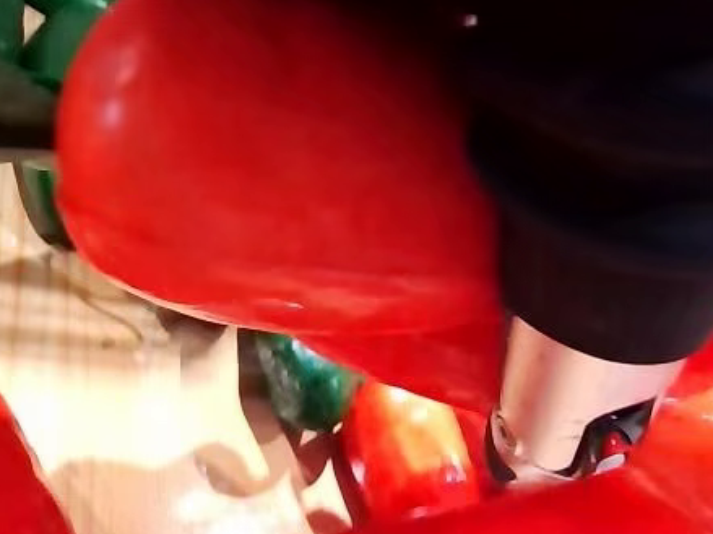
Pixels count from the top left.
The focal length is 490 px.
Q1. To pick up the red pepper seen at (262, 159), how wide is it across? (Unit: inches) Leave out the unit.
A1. 2.5

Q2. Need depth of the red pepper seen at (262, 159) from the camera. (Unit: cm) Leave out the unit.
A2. 6.8

